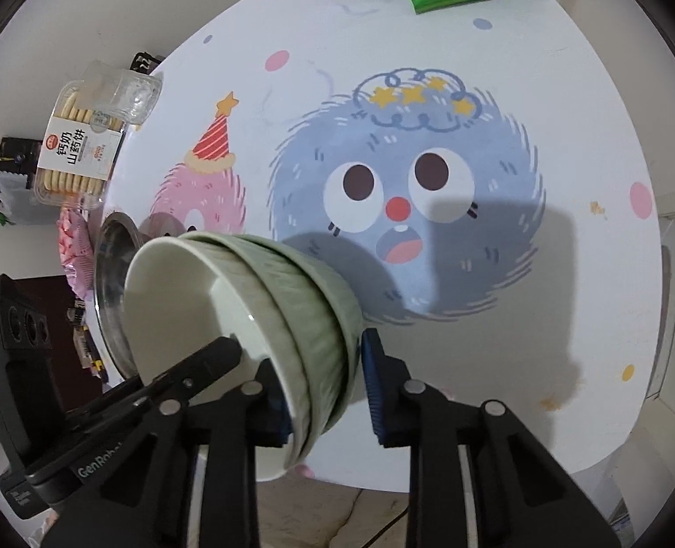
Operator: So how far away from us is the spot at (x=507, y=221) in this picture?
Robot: Roughly 0.132 meters from the viewpoint.
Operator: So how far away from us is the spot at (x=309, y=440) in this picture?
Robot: Roughly 0.088 meters from the viewpoint.
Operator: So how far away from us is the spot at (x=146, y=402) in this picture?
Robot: Roughly 0.083 meters from the viewpoint.
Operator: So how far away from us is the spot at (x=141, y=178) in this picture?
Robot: Roughly 0.269 meters from the viewpoint.
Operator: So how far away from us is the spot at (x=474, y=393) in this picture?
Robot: Roughly 0.146 meters from the viewpoint.
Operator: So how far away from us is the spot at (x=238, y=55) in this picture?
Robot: Roughly 0.197 meters from the viewpoint.
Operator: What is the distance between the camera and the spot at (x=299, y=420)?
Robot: The spot at (x=299, y=420) sits about 0.080 meters away.
